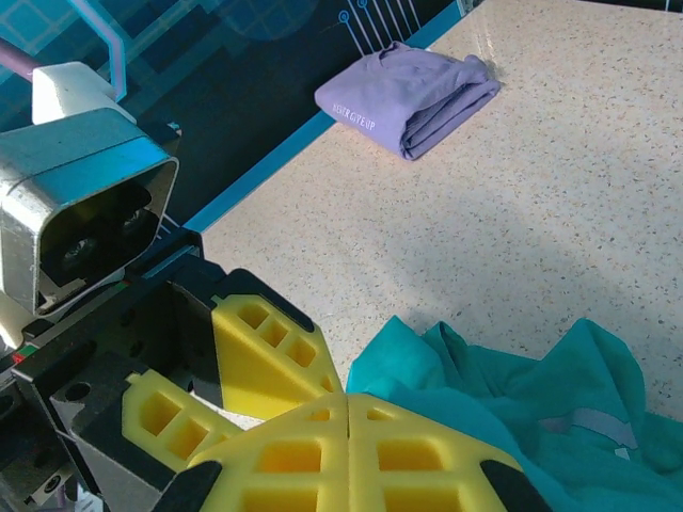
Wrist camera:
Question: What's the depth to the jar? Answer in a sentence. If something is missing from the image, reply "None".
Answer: None

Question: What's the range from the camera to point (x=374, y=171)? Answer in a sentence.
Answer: Point (x=374, y=171) has a depth from the camera of 0.544m.

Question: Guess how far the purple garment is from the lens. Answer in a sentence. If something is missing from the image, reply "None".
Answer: The photo places the purple garment at a depth of 0.505m.

